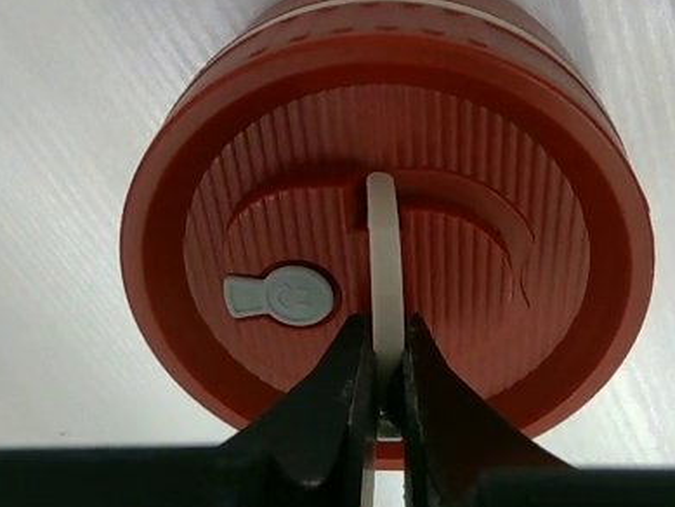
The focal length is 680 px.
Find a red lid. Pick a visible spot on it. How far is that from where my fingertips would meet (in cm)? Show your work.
Where the fingertips would meet: at (386, 329), depth ≈ 14.9 cm
Red lid: at (417, 77), depth ≈ 12.2 cm
Forward = object depth − fingertip depth = 12.2 − 14.9 = -2.7 cm
Right of the fingertips ≈ 0.5 cm
Down from the fingertips ≈ -4.9 cm
Straight-line distance = √(forward² + right² + down²) = √((-2.7)² + 0.5² + (-4.9)²) = 5.6 cm
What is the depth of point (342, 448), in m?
0.08
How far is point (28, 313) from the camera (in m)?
0.24
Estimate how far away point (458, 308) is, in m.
0.15
